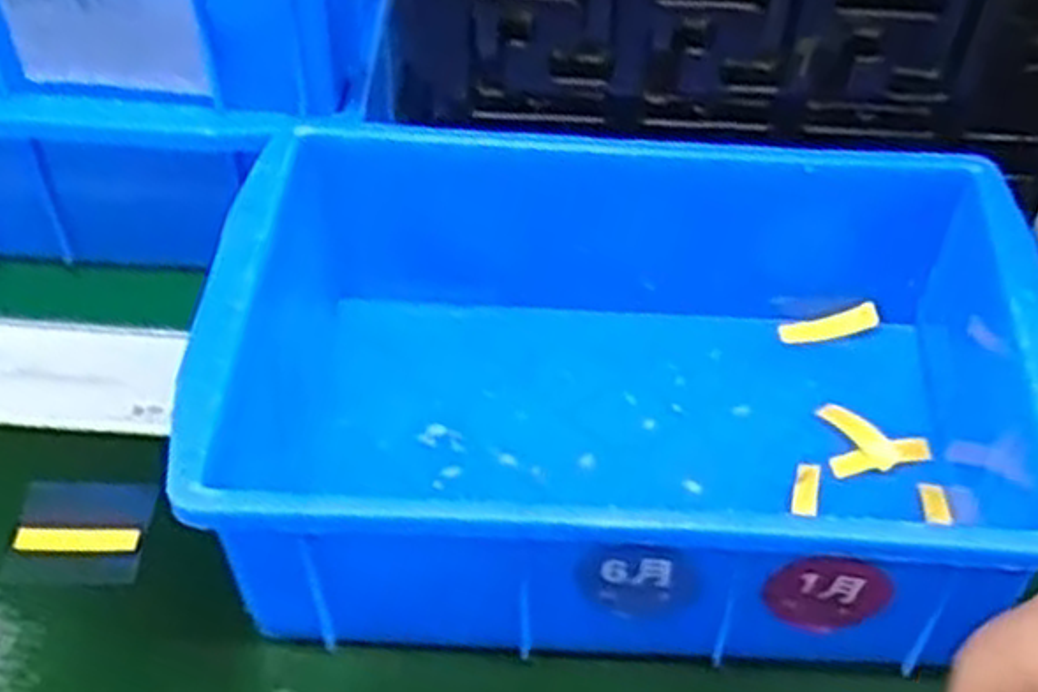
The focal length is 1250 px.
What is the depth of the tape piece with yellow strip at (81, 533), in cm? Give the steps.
Edge pixels: (4, 580), (158, 488)
Real span ≈ 4.6 cm
Span in pixels = √((158 − 4)² + (580 − 488)²) = 179 px
Distance = focal length × real span ÷ span in pixels = 1250 × 4.6 ÷ 179 = 32.1 cm
